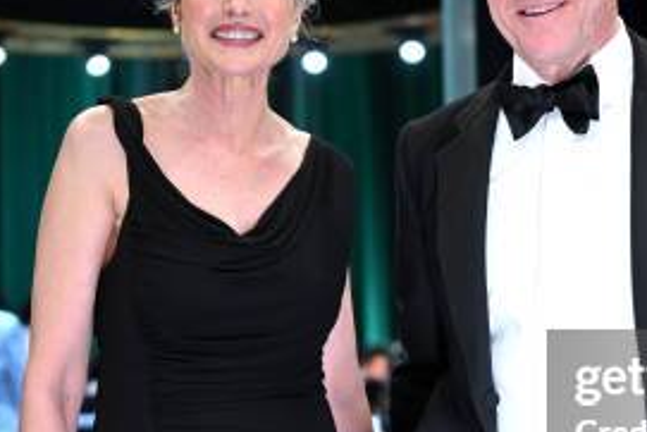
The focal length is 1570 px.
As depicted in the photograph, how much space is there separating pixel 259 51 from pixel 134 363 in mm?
529

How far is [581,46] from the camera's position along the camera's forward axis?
219cm

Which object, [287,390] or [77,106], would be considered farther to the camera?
[77,106]

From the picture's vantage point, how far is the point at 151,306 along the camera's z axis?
7.91ft

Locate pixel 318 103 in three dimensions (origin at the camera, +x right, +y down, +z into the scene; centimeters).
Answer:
(-4, -102, 1432)

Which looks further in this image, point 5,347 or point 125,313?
point 5,347

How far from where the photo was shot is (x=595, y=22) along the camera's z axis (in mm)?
2208

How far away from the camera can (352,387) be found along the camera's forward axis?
8.59 ft

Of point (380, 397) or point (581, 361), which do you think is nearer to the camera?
point (581, 361)

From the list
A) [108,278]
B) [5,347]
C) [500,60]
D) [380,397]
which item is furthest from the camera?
[380,397]

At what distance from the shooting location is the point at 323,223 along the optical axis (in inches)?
101

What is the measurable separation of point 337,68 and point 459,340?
12.4 meters

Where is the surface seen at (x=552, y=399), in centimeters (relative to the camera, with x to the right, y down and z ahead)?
(30, 24, 204)

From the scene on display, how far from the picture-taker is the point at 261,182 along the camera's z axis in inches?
101

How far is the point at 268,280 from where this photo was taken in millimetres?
2469

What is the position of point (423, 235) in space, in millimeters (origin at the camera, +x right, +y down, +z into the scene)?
(147, 28, 2294)

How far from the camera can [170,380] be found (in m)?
2.42

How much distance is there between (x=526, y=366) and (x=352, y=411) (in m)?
0.60

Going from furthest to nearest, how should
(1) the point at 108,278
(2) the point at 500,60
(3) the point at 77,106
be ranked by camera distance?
(3) the point at 77,106 > (2) the point at 500,60 > (1) the point at 108,278

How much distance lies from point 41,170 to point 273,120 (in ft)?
37.8

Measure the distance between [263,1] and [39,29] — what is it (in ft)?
33.9

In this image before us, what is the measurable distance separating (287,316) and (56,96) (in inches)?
466

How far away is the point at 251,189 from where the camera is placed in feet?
8.34
